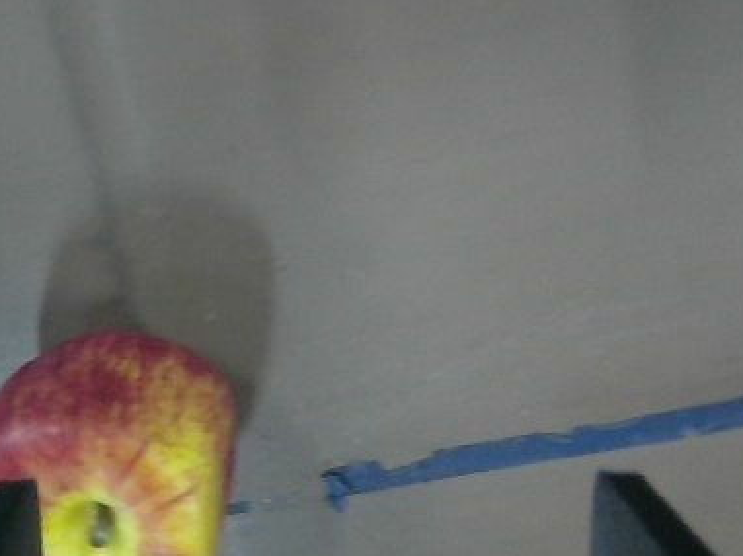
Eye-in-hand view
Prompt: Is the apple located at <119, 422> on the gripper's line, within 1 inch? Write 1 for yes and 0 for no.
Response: 0

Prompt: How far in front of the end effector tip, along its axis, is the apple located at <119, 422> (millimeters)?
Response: approx. 53 millimeters

